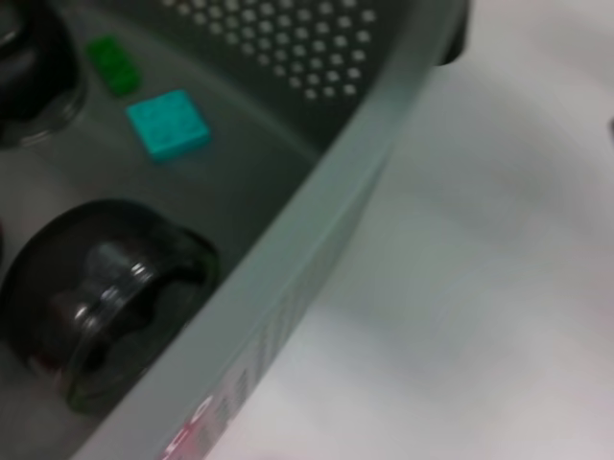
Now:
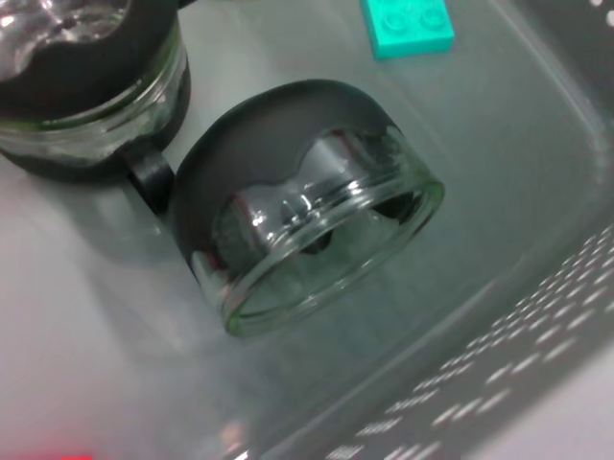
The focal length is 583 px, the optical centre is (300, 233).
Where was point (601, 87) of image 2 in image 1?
[323, 141]
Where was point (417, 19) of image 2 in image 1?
[175, 127]
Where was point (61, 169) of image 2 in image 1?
out of view
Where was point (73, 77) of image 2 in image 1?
out of view
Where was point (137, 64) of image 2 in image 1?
out of view
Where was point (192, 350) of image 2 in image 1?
[59, 439]
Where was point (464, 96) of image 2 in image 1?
[229, 173]
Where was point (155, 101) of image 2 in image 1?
out of view
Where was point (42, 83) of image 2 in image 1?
out of view
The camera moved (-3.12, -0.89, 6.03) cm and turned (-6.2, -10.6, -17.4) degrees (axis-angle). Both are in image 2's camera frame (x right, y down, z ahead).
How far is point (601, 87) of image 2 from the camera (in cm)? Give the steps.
Match in image 1: (323, 141)
Lens distortion: small
With the camera's turn undone = (323, 141) rotated by (6.2, 10.6, 17.4) degrees = (471, 101)
Parallax in x = 471 - 601 = -130 px
Pixels from centre = 471 - 300 = 171 px
Depth = (focal length * move right - pixels from centre * move ahead) / parallax = (583 * (-3.12) - 171 * 6.03) / (-130) = (-1818.96 - 1031.13) / (-130) = -2850.09 / (-130) = 21.9 cm
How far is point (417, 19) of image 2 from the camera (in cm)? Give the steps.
Match in image 1: (175, 127)
Lens distortion: small
With the camera's turn undone = (175, 127) rotated by (6.2, 10.6, 17.4) degrees = (328, 46)
Parallax in x = 328 - 417 = -89 px
Pixels from centre = 328 - 300 = 28 px
Depth = (focal length * move right - pixels from centre * move ahead) / parallax = (583 * (-3.12) - 28 * 6.03) / (-89) = (-1818.96 - 168.84) / (-89) = -1987.8 / (-89) = 22.3 cm
